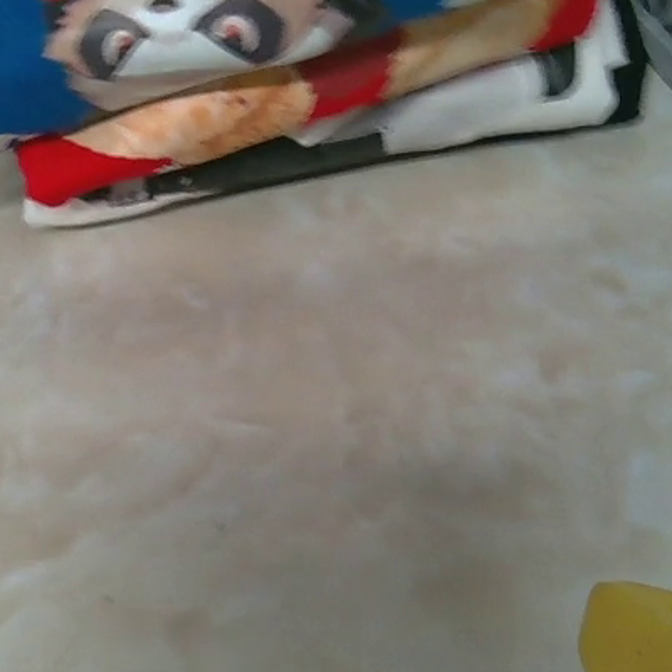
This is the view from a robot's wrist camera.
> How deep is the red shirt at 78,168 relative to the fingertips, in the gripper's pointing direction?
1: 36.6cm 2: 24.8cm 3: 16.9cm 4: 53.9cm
3
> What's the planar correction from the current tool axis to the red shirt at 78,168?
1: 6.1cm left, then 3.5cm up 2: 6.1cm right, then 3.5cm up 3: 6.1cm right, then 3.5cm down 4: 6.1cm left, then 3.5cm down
1
